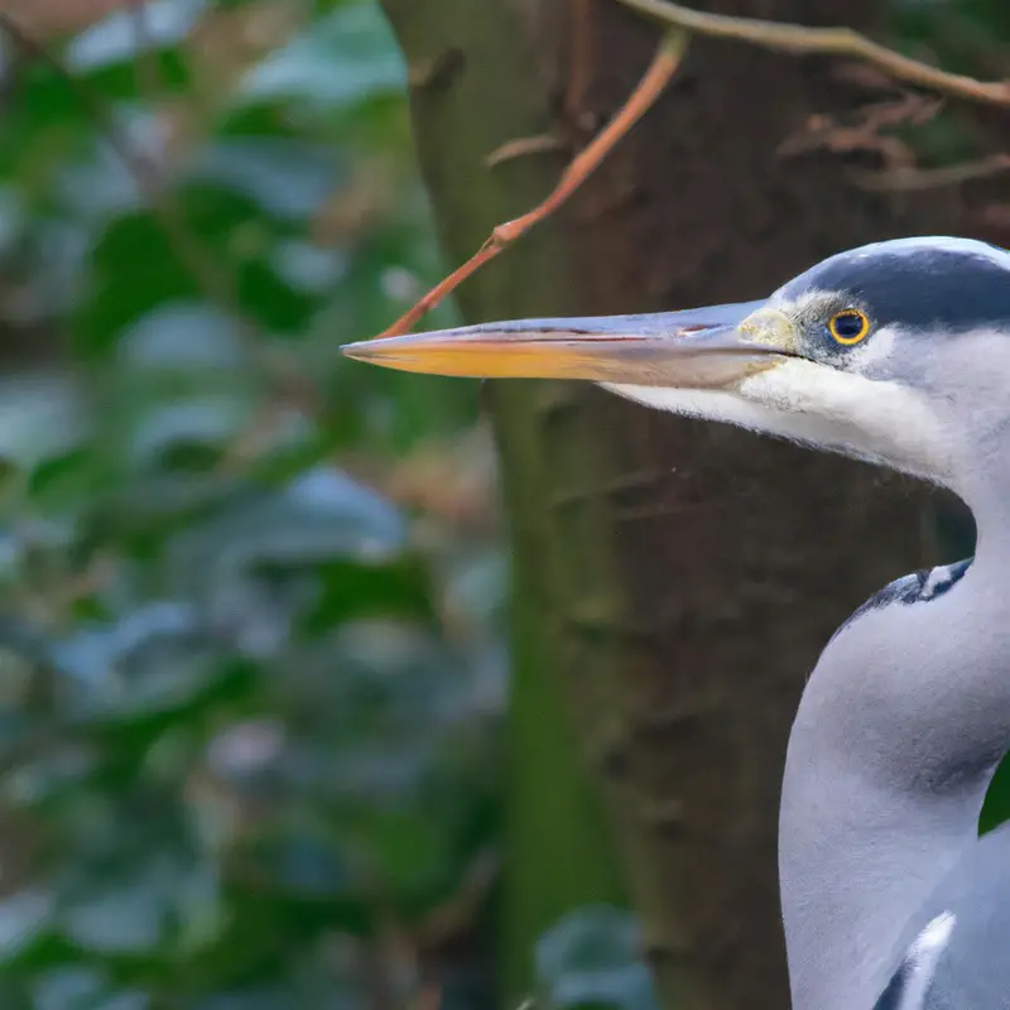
The camera is separated from the thin twig at (567,181) by 0.72 metres.
